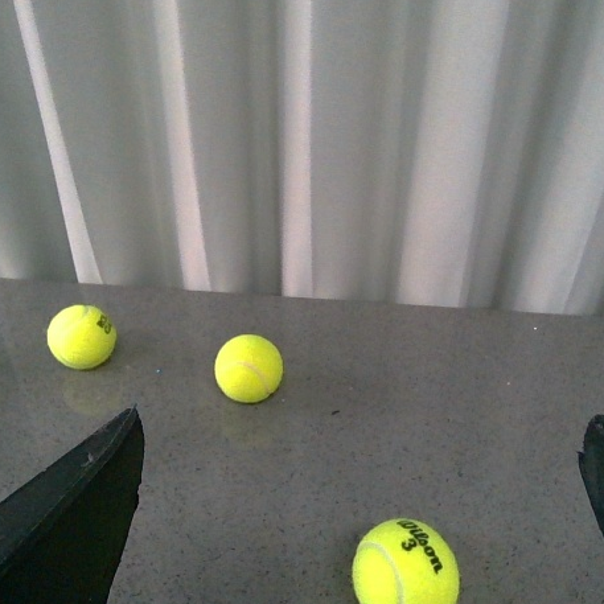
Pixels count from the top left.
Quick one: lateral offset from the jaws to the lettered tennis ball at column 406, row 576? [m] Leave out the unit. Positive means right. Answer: +0.047
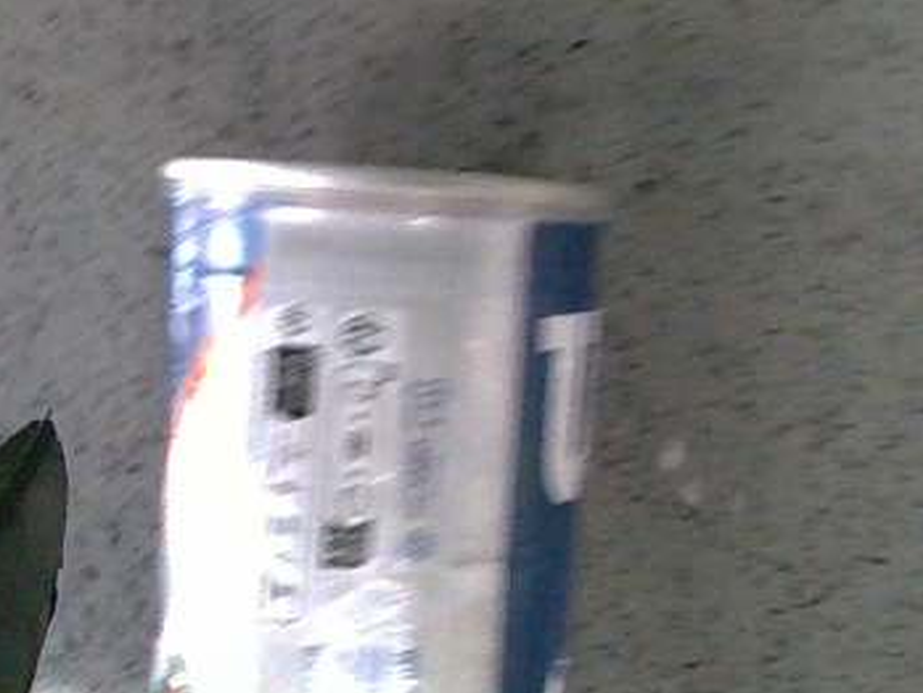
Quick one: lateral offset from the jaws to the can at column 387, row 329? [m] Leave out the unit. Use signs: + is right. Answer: -0.010
